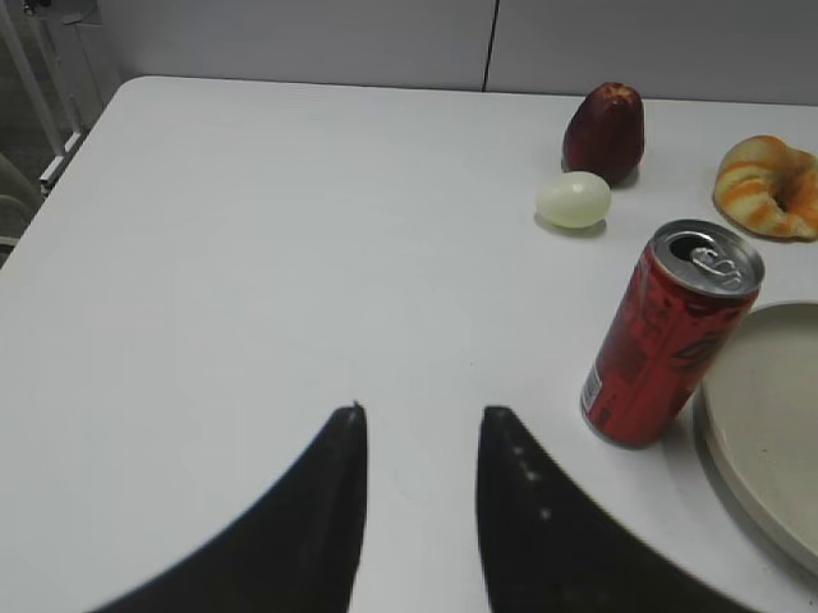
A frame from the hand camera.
Which way is the cola seen at [667, 333], left or right of the gripper jaws?
Answer:
right
Along the approach axis only, how far from the fingertips to the cola seen at [667, 333] in inches?
Answer:
6.9
